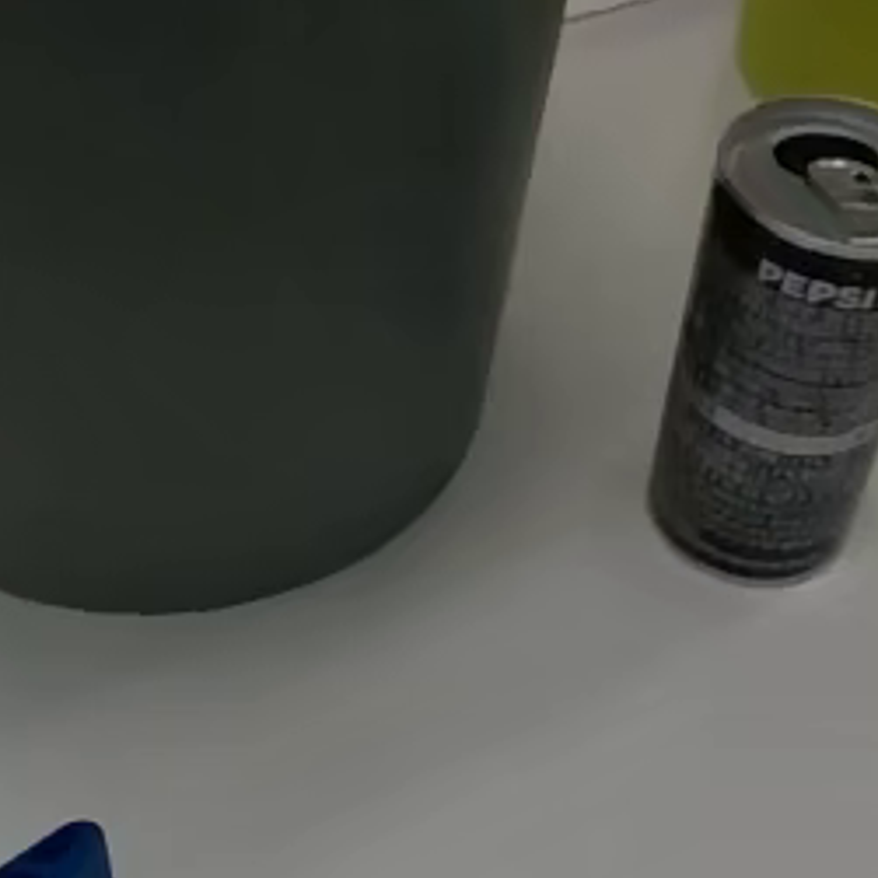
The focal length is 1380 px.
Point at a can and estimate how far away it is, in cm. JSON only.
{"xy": [820, 267], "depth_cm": 26.3}
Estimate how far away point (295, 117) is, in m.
0.216
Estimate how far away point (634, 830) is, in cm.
28.6
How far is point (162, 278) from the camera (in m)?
0.231
